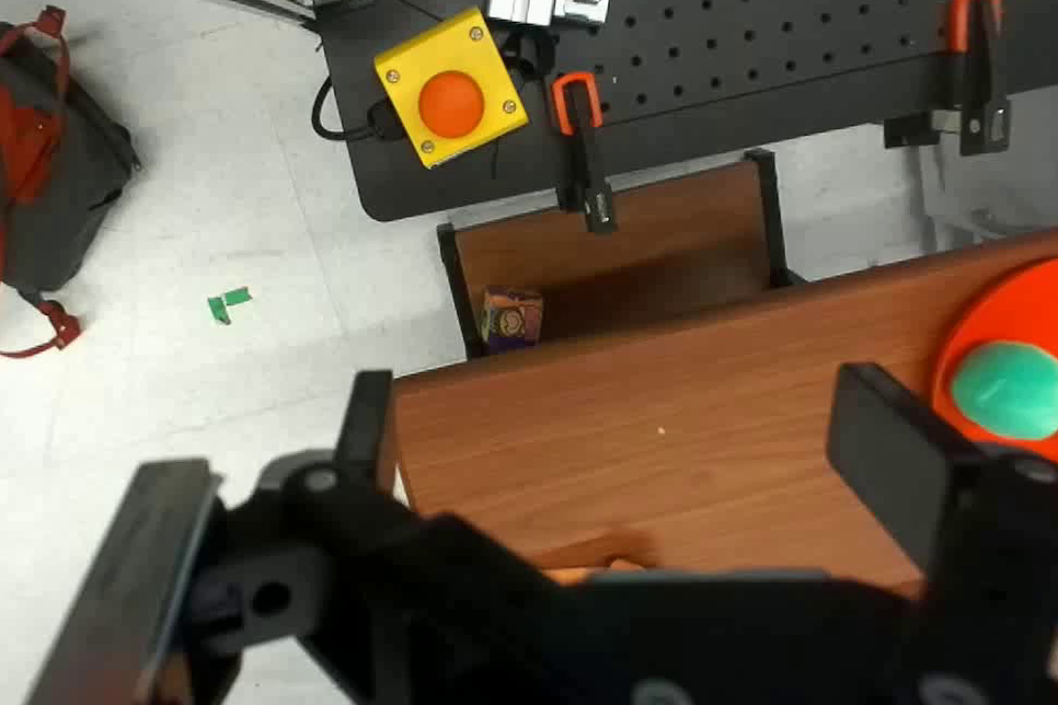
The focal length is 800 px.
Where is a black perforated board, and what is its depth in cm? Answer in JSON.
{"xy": [735, 14], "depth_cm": 52.4}
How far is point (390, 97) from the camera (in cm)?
52.2
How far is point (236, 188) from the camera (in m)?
1.214
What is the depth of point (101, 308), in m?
1.250
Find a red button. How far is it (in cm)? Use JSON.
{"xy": [449, 88], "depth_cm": 51.1}
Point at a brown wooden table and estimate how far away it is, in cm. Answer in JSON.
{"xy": [647, 408], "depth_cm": 57.1}
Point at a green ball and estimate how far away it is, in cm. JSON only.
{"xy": [1013, 390], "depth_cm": 53.0}
